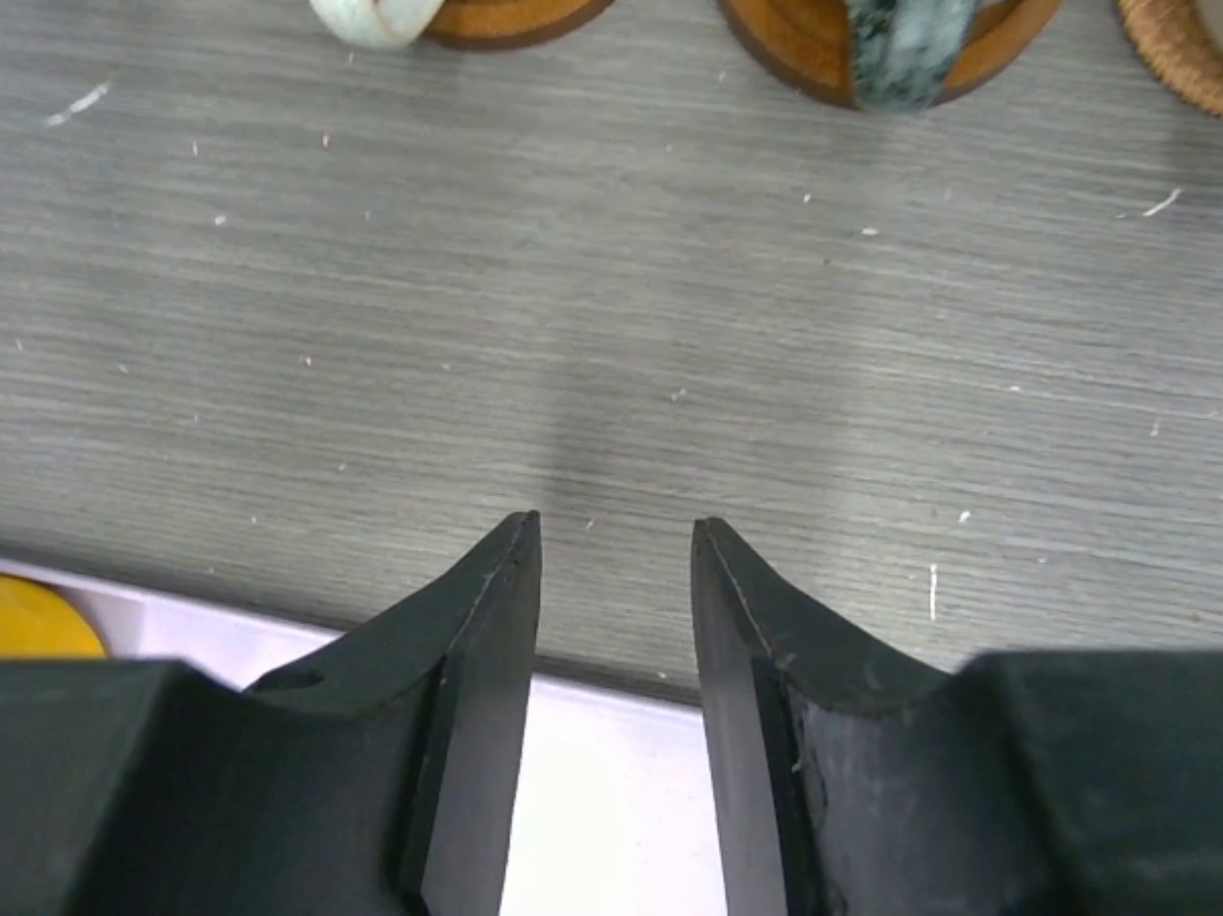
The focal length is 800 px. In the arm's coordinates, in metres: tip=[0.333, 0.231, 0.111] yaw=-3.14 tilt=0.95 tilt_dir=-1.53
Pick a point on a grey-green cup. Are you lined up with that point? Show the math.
Grey-green cup: pixel (911, 23)
Where the gripper would land, going straight down: (637, 518)
Error right in the picture ≈ 0.061 m
Error up in the picture ≈ 0.104 m
Picture right, in the arm's axes = (cos(yaw), sin(yaw)) = (cos(-3.14), sin(-3.14)) = (-1.000, -0.002)
Picture up, in the arm's axes = (-sin(yaw), cos(yaw)) = (0.002, -1.000)
Move = error right * picture right + error up * picture up = 0.061 * (-1.000, -0.002) + 0.104 * (0.002, -1.000) = (-0.061, -0.104) m
New position = tip + move = (0.333, 0.231) + (-0.061, -0.104) = (0.272, 0.127) m
Distance to move = sqrt((-0.061)^2 + (-0.104)^2) = 0.121 m
Lined up (within 0.02 m)? 0.121 >= 0.02, so no
